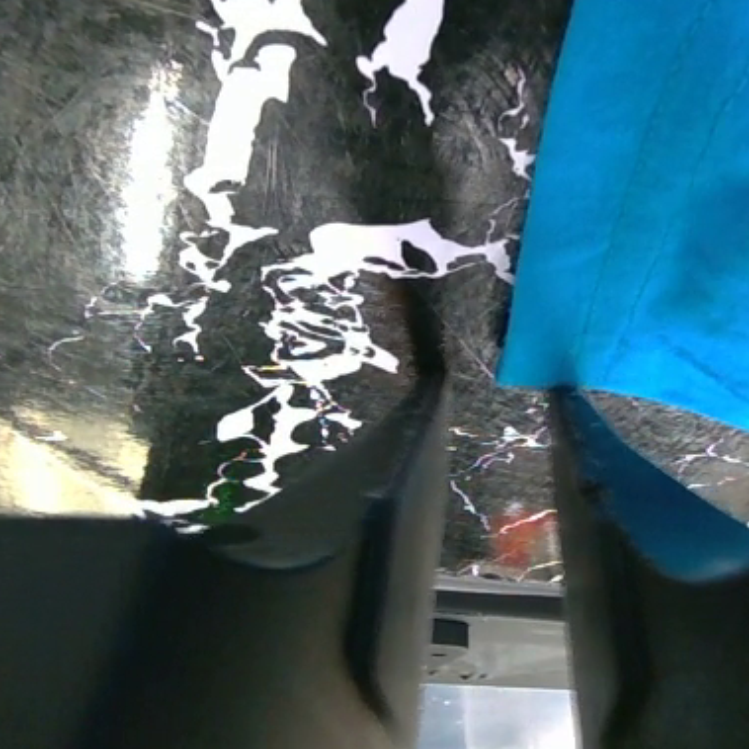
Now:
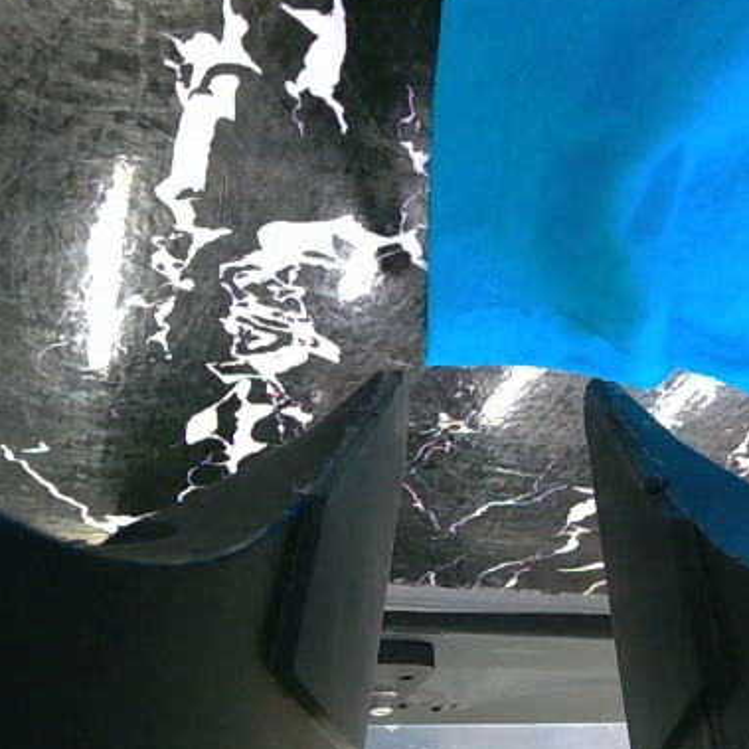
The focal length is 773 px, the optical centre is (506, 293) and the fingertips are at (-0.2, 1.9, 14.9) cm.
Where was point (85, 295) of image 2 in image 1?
[101, 291]
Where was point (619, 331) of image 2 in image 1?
[747, 380]
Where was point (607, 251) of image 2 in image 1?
out of view
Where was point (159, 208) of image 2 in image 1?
[188, 201]
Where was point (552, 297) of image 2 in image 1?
[661, 329]
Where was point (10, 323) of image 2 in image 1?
[14, 314]
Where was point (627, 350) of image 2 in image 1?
out of view
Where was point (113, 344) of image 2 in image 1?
[135, 342]
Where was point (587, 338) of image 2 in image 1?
[695, 377]
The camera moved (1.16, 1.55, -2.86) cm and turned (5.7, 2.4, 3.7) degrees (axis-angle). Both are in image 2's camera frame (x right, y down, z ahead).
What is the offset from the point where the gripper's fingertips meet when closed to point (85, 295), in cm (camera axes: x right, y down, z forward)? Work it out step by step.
Match in image 1: (101, 291)
Lens distortion: small
With the camera's turn undone = (101, 291) rotated by (-5.7, -2.4, -3.7) degrees = (59, 397)
Parallax in y = 397 − 295 = 102 px
Pixels from centre = 397 − 293 = 104 px
Depth = (focal length × move down − pixels from centre × move ahead) / parallax = (773 × 1.55 − 104 × (-2.86)) / 102 = (1198.15 − (-297.44)) / 102 = 1495.59 / 102 = 14.7 cm
Right of the camera = (x − centre x) × depth / focal length = (85 − 506) × 14.7 / 773 = -8.0 cm
Down from the camera = (y − centre y) × depth / focal length = (295 − 293) × 14.7 / 773 = 0.0 cm
Offset = (right, down, depth) − fingertips = (-8.0, 0.0, 14.7) − (-0.2, 1.9, 14.9) = (-7.8, -1.9, -0.2) cm
Between the fingers? no
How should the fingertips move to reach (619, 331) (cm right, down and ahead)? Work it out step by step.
Match in image 1: (747, 380)
Lens distortion: small
With the camera's turn undone = (747, 380) rotated by (-5.7, -2.4, -3.7) degrees = (723, 443)
Parallax in y = 443 − 331 = 112 px
Pixels from centre = 443 − 293 = 150 px
Depth = (focal length × move down − pixels from centre × move ahead) / parallax = (773 × 1.55 − 150 × (-2.86)) / 112 = (1198.15 − (-429)) / 112 = 1627.15 / 112 = 14.5 cm
Right of the camera = (x − centre x) × depth / focal length = (619 − 506) × 14.5 / 773 = 2.1 cm
Down from the camera = (y − centre y) × depth / focal length = (331 − 293) × 14.5 / 773 = 0.7 cm
Offset = (right, down, depth) − fingertips = (2.1, 0.7, 14.5) − (-0.2, 1.9, 14.9) = (2.3, -1.2, -0.4) cm
Between the fingers? maybe
